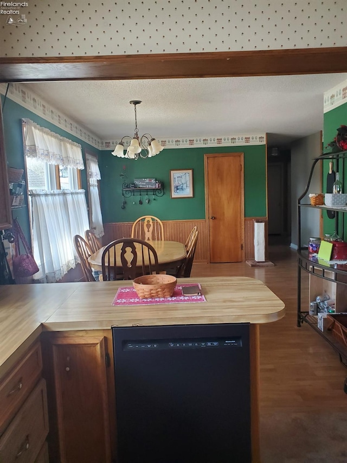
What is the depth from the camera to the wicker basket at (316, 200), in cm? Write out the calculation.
Edges: (309, 199), (324, 199)
True span across the line of sight ≈ 12.5 cm
Apparent span = 324 - 309 = 15 px
Focal length ≈ 340 px
Depth = focal length * true span / apparent span = 340 * 12.5 / 15 = 283.3 cm
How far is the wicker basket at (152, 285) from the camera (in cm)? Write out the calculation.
Edges: (132, 285), (176, 282)
True span across the line of sight ≈ 21.1 cm
Apparent span = sqrt((176 - 132)^2 + (285 - 282)^2) = 44 px
Depth = focal length * true span / apparent span = 340 * 21.1 / 44 = 163.0 cm
